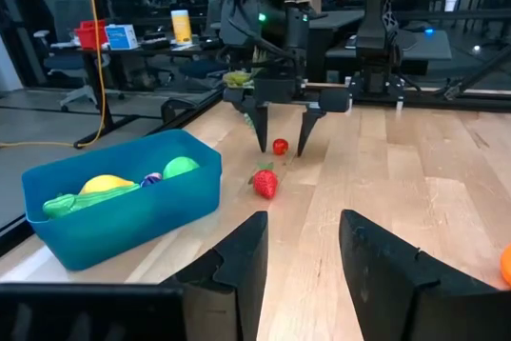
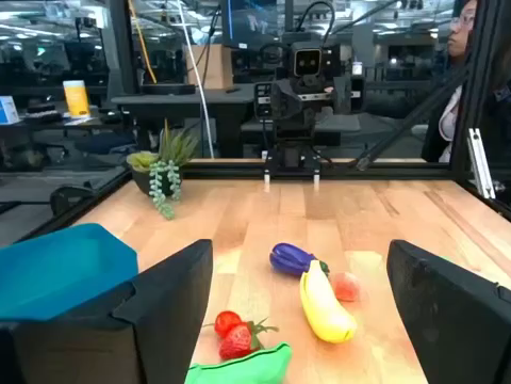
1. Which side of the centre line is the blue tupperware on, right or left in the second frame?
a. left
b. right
a.
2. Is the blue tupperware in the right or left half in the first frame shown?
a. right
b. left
b.
